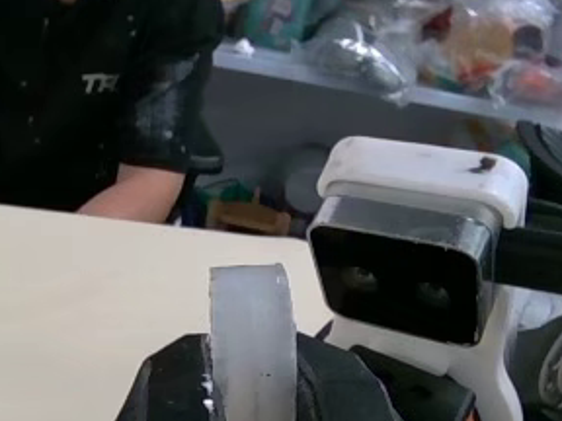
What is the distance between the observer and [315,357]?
0.089 meters

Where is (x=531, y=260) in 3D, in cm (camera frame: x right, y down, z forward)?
(5.7, 1.2, 18.4)

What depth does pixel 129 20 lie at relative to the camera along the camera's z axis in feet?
2.884

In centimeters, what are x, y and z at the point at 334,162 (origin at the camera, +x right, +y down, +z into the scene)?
(1.3, -1.2, 20.4)

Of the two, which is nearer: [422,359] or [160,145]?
[422,359]

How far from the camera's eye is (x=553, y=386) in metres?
0.292

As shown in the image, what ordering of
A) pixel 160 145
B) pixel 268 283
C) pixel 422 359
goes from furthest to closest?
pixel 160 145, pixel 422 359, pixel 268 283

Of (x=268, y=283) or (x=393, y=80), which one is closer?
(x=268, y=283)

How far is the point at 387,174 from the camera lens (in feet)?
0.634

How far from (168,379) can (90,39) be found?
839 millimetres

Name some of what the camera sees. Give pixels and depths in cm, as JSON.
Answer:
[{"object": "person", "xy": [38, 26], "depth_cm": 84.7}]

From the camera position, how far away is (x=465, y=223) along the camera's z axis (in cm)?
18.3

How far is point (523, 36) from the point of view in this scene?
59.02 inches

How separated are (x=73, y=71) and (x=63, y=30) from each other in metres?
0.045

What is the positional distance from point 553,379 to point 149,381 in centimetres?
24.1

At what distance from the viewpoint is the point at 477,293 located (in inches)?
7.26

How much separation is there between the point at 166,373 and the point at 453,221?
0.114m

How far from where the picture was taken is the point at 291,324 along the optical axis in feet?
0.286
